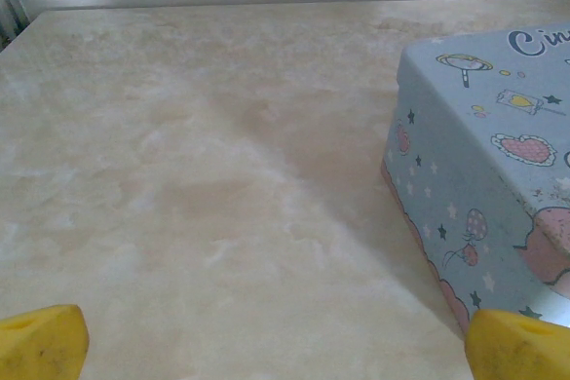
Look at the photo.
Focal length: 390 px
**Along the approach axis only, how far from the fingertips to the cartoon-printed tin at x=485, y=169? I need it in inches. Round it.**
2 inches

**gripper axis vs the cartoon-printed tin: inside 1 inch?**
no

